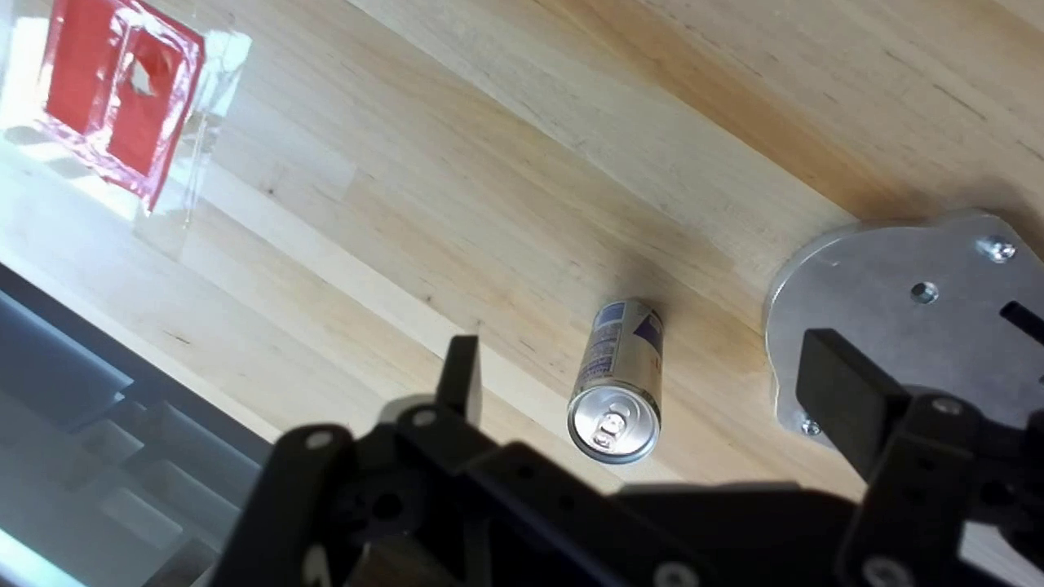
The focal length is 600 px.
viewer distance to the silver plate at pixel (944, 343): 386 millimeters
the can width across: 49 millimeters
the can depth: 327 millimeters
